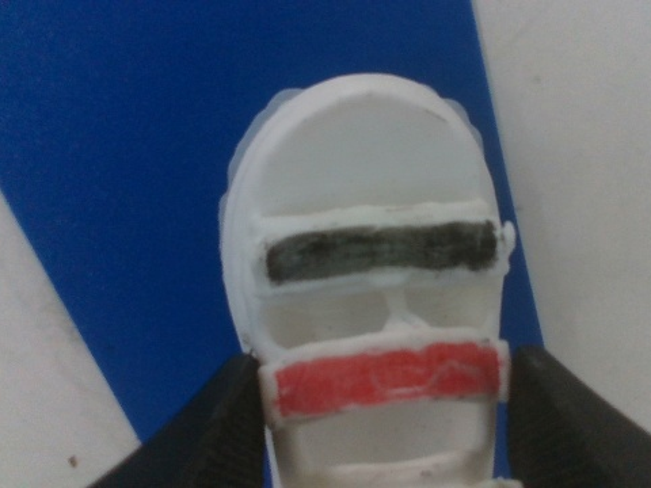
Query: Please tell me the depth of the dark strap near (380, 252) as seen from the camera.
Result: 0.109 m
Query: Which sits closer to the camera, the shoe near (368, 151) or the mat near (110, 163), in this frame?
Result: the shoe
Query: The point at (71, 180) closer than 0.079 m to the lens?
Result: no
